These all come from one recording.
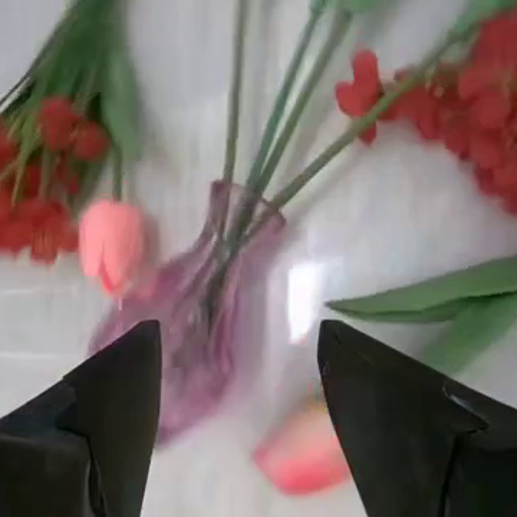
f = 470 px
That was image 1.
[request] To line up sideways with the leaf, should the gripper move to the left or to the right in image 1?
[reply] Right.
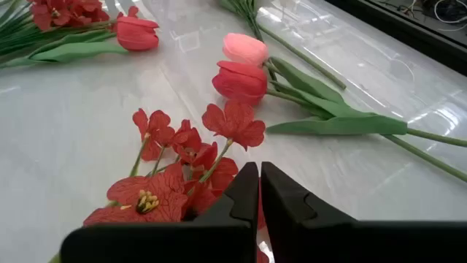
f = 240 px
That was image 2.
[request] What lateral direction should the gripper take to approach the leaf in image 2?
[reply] Right.
